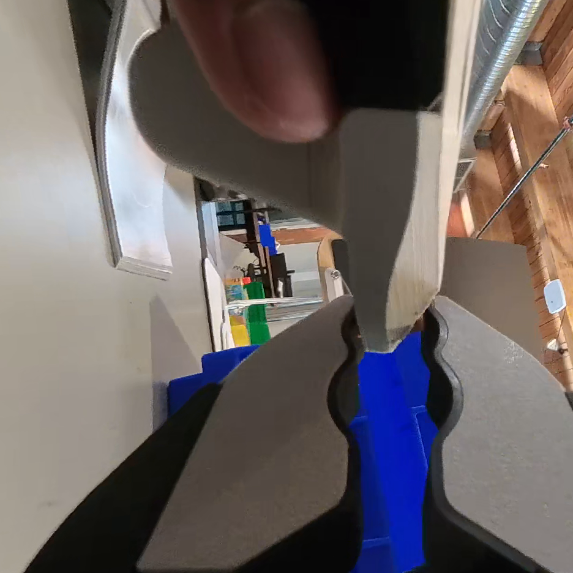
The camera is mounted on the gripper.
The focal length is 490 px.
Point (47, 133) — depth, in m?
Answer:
0.24m.
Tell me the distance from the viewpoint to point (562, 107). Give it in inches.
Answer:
154in.
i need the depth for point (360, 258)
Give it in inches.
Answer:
4in.
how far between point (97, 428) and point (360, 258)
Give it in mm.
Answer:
179mm.
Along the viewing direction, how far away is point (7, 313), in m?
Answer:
0.18m.
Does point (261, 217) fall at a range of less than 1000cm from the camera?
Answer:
Yes.
